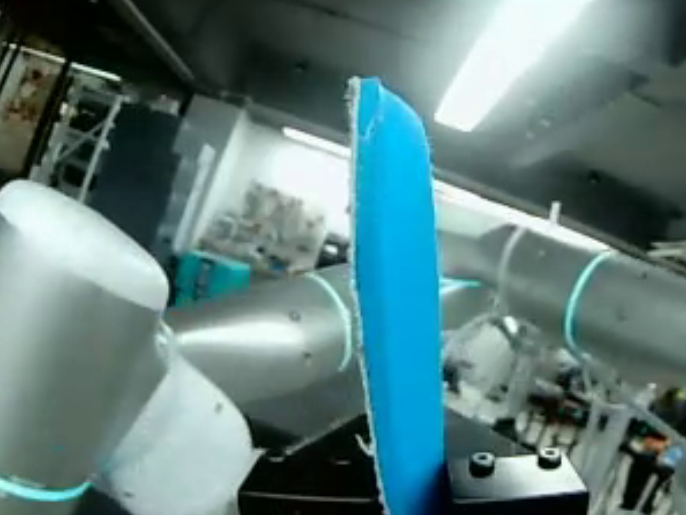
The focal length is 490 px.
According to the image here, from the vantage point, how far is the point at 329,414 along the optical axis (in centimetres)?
159.9

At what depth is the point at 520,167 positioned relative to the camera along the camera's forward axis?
161.24 inches

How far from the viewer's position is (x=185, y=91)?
4.498m

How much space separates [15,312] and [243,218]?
4207mm

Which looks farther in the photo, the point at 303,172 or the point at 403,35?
the point at 303,172

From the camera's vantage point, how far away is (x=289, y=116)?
14.028ft

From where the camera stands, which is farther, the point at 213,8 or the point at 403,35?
the point at 213,8

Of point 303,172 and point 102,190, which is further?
point 303,172

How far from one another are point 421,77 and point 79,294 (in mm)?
3656

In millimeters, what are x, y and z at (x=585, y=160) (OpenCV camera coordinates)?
(1986, -798, 3619)

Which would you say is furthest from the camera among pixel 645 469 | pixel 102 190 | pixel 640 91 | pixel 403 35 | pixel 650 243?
pixel 650 243

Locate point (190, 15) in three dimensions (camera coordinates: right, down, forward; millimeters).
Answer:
(-1371, -2040, 3690)

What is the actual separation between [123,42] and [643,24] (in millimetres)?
4272

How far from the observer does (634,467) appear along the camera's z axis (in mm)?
1921

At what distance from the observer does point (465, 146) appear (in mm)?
4112

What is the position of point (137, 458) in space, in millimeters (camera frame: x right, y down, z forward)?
(-101, 96, 207)

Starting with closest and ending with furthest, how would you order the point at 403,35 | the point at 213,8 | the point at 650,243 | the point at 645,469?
the point at 645,469 → the point at 403,35 → the point at 213,8 → the point at 650,243

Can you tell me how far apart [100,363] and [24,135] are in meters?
4.407

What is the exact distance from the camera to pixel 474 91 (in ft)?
8.378

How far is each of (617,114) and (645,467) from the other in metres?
2.261

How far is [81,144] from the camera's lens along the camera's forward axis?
359.5cm

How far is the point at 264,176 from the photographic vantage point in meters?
4.413

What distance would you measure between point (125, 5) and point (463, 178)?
3.322 meters
